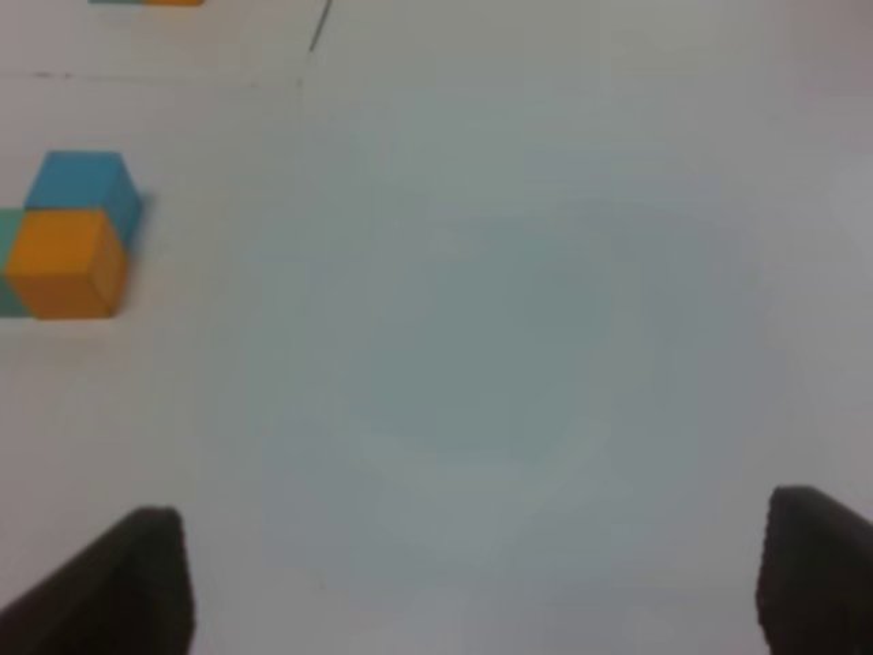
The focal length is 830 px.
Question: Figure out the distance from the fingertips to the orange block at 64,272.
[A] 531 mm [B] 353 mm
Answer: B

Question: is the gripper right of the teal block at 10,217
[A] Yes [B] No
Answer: A

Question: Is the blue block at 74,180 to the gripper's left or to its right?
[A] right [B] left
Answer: B

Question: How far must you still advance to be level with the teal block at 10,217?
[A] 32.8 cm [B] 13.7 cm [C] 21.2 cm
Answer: A

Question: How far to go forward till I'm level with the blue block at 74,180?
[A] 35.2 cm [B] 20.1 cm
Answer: A

